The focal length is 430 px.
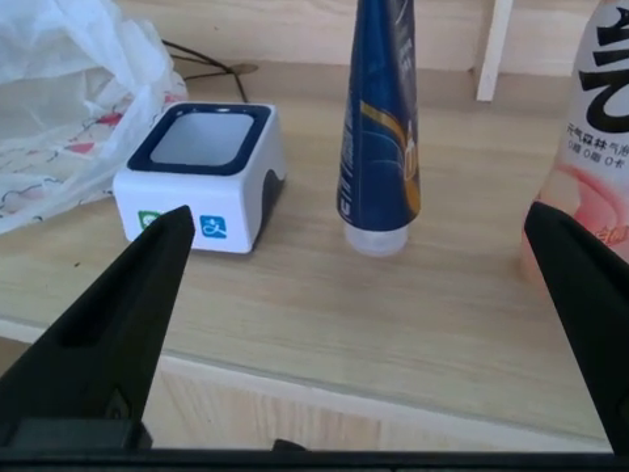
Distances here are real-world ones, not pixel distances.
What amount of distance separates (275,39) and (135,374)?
62.1cm

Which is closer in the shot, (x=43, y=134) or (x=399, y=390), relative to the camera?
(x=399, y=390)

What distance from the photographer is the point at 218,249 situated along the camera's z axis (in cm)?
30.3

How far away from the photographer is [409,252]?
11.84 inches

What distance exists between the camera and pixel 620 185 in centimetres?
20.3

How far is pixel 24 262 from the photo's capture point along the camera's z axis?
32.3 centimetres

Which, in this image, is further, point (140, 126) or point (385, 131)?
point (140, 126)

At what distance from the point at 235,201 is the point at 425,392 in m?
0.162

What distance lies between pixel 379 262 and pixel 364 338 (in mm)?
63

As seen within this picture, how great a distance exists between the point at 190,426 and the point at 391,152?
22.4 centimetres

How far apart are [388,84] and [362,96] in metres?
0.014

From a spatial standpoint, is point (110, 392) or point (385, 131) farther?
point (385, 131)

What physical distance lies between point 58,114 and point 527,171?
528 mm

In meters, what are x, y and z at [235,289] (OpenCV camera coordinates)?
(-0.053, 0.035, 0.288)

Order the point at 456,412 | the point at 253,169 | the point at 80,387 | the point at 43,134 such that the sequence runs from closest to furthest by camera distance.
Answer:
the point at 80,387 < the point at 456,412 < the point at 253,169 < the point at 43,134

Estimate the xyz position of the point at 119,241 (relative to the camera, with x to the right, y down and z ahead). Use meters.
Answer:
(-0.148, 0.005, 0.331)

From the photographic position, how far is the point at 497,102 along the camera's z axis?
48.3 centimetres

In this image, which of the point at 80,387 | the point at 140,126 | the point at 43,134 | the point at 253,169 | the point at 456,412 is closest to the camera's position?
the point at 80,387

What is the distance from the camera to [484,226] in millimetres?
319

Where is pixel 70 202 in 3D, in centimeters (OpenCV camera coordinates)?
(-19.9, -2.7, 35.5)

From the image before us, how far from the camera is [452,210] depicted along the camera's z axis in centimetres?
33.6

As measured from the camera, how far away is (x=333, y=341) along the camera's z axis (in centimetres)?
25.0

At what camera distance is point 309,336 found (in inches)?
10.03
